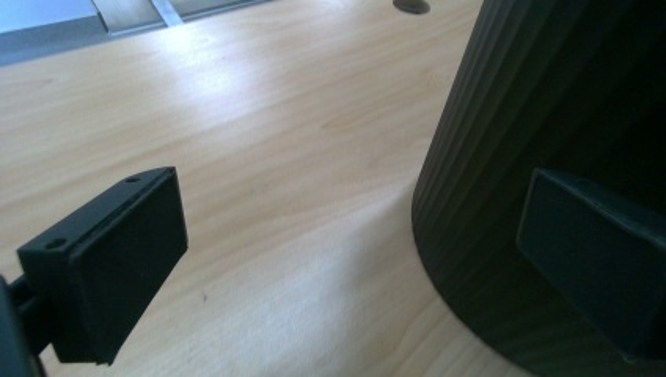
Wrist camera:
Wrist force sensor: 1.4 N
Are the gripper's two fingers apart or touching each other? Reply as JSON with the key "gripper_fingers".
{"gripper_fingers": "apart"}
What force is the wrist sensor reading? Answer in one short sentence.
The wrist force sensor reads 1.4 N.
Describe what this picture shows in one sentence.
A robot gripper's two dark fingers are seen above a light wood-grain surface, with a large dark ridged object on the right.
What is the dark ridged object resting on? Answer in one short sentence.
It is resting on a light wood-grain surface.
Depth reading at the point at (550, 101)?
Roughly 0.111 m.
